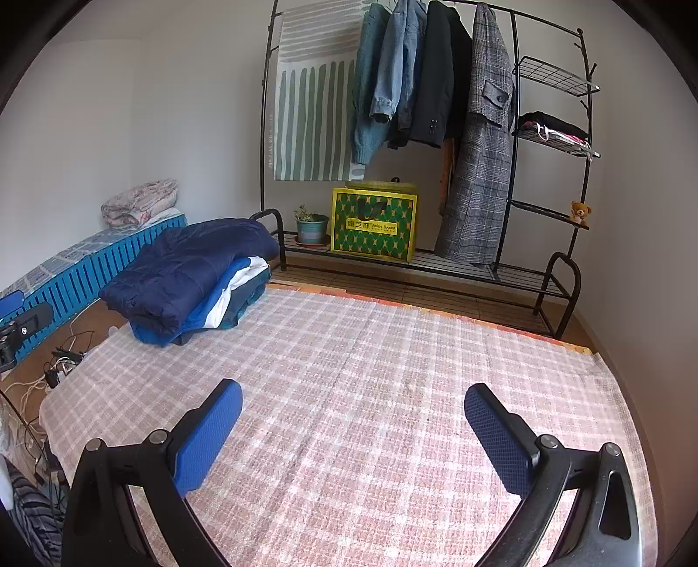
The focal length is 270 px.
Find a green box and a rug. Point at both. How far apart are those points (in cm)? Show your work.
Green box: pixel (373, 225), depth: about 104.4 cm
Rug: pixel (371, 371), depth: about 41.6 cm
Offset in the image plane: about 41.6 cm
Depth offset = 104.4 - 41.6 = 62.8 cm
Total distance = sqrt(offset in the image plane^2 + depth offset^2) = sqrt(41.6^2 + 62.8^2) = 75.3 cm
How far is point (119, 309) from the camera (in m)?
0.370
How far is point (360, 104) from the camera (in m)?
0.685
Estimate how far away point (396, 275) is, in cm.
150.3
